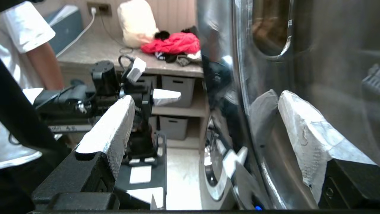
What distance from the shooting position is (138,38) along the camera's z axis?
1173mm

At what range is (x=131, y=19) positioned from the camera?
114.2cm

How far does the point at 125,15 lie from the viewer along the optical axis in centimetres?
113.5

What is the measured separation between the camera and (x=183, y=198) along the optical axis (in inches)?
50.81

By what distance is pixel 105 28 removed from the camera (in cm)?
135.6

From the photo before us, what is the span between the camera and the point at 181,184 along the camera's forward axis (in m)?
1.306
